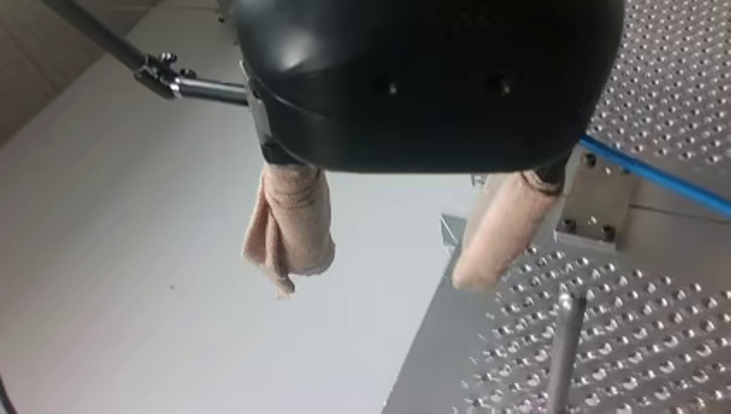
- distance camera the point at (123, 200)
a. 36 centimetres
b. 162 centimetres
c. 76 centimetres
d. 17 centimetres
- b
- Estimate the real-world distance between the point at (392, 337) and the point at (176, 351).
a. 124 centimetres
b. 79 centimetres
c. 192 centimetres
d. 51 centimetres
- d
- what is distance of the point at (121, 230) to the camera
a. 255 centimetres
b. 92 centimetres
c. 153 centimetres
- c
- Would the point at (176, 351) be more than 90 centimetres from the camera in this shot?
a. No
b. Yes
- b
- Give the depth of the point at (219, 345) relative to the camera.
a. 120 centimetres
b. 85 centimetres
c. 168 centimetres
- a
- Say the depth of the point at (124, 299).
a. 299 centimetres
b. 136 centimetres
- b
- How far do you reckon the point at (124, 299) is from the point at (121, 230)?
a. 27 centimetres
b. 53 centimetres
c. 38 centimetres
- a
